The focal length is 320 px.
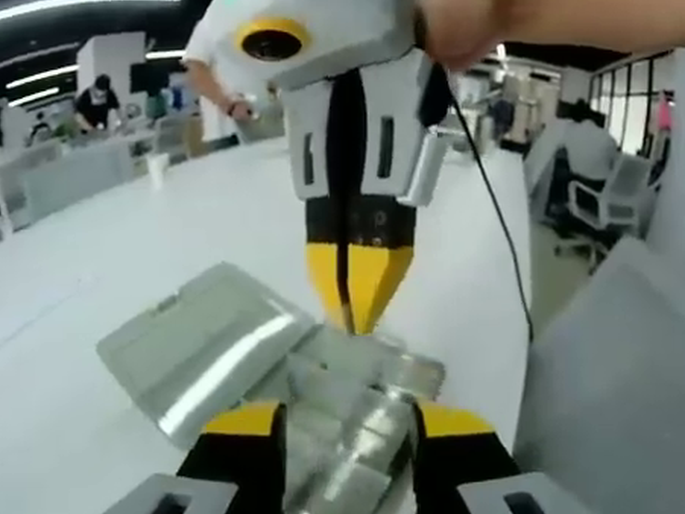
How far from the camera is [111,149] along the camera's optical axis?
889 mm

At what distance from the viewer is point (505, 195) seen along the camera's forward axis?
0.791 m

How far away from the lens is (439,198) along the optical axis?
72.9 cm

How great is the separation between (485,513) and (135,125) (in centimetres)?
360.9

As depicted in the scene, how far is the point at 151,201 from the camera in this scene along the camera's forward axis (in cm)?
72.9

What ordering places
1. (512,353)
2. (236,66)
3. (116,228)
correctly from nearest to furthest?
(236,66) < (512,353) < (116,228)

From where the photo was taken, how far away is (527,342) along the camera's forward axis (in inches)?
12.45

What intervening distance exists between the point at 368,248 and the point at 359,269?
0.035 ft

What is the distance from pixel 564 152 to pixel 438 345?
245.1cm

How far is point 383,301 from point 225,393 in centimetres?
15.4

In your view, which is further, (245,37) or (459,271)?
(459,271)

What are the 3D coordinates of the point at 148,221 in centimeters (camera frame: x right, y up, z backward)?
(-42.2, 8.1, -60.9)

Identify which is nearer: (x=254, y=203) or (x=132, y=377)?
(x=132, y=377)

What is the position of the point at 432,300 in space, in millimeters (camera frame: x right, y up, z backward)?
(111, -53, -387)

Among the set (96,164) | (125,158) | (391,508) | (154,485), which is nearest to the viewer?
(154,485)

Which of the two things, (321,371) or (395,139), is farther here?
(321,371)

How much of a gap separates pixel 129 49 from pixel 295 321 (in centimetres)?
518.6

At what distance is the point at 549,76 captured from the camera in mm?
4185

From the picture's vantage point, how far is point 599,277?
243 mm

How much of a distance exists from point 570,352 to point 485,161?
1.110 meters

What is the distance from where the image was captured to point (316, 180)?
6.04 inches

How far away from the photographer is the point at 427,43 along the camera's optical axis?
0.399ft

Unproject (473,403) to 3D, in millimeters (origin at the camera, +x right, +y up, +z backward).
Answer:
(117, -130, -251)
